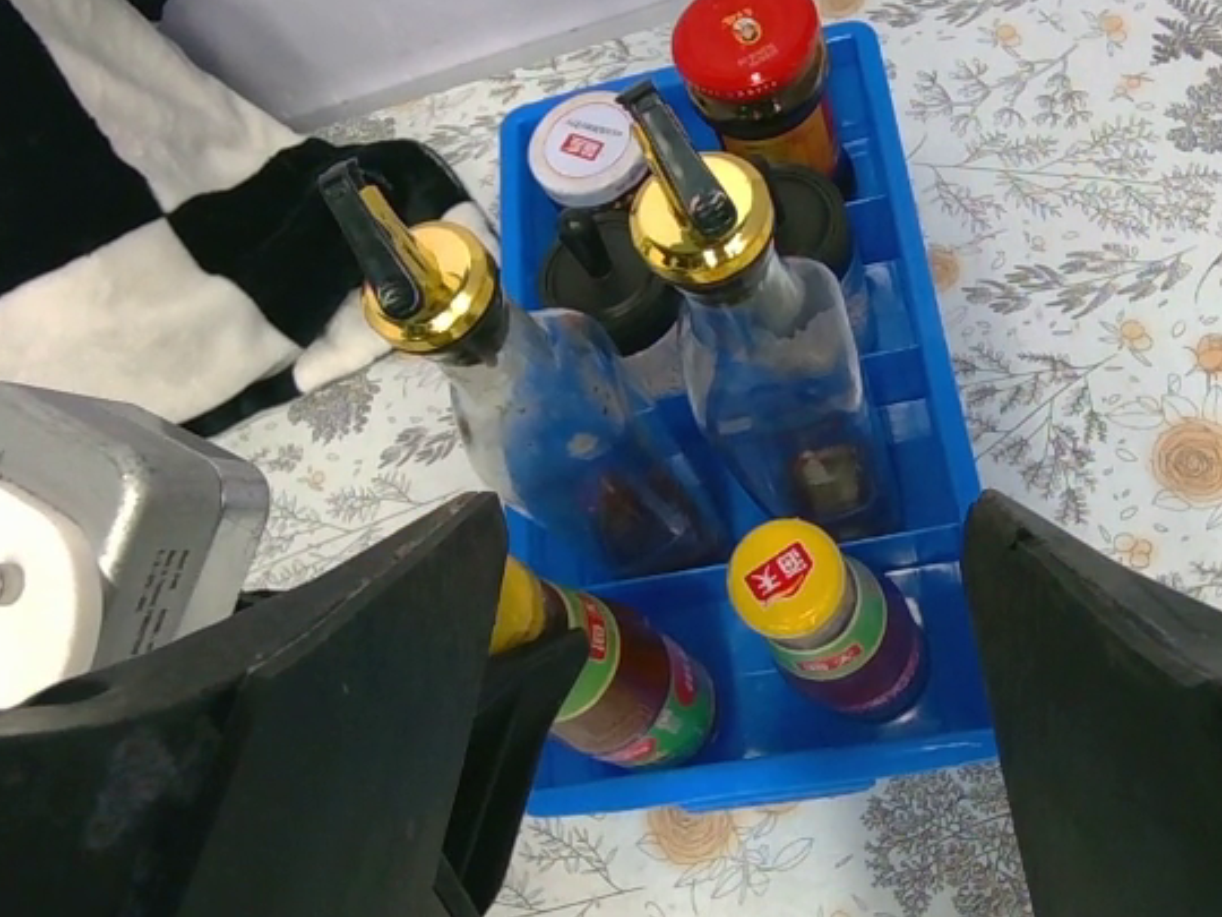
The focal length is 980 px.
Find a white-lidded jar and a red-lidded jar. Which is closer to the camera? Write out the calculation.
White-lidded jar: pixel (587, 155), depth ~ 46.8 cm
Red-lidded jar: pixel (747, 35), depth ~ 42.2 cm
Compare the depths: 42.2 < 46.8
Closer to the camera: red-lidded jar
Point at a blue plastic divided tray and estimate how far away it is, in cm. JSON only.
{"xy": [827, 759], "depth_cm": 35.5}
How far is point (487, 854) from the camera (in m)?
0.239
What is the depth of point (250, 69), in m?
0.648
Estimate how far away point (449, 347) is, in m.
0.251
